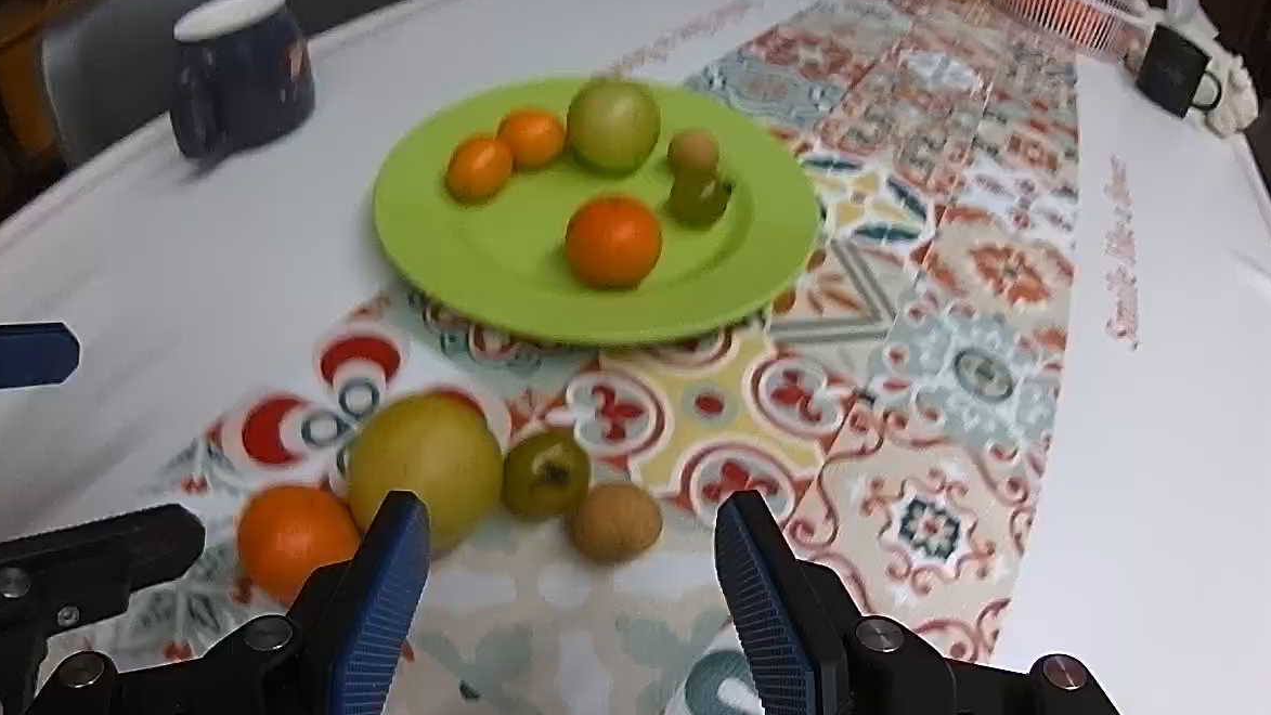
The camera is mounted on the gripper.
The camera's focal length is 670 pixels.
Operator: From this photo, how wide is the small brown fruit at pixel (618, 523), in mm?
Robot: 25 mm
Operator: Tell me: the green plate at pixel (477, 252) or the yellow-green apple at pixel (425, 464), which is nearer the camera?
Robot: the yellow-green apple
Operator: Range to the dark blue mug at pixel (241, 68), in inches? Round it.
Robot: 14 in
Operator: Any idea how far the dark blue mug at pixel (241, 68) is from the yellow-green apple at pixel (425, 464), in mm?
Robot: 293 mm
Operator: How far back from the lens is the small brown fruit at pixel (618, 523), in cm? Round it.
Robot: 20 cm
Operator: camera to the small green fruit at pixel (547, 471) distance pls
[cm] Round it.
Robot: 21 cm
